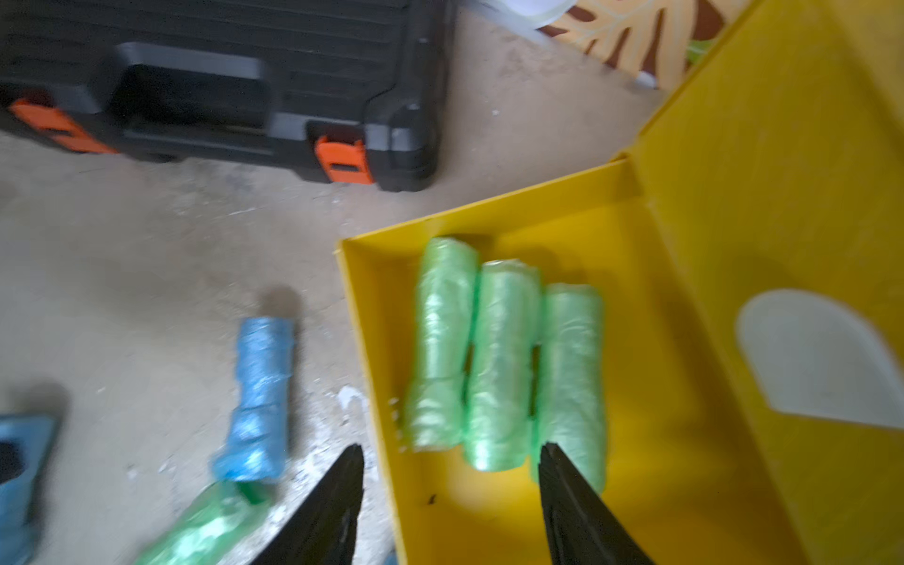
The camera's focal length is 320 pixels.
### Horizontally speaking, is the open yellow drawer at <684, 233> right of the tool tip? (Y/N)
Y.

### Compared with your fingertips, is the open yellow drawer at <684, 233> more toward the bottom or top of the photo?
The open yellow drawer at <684, 233> is closer to the top edge than the fingertips.

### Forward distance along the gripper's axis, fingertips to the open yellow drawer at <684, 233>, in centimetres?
Around 6.6 cm forward.

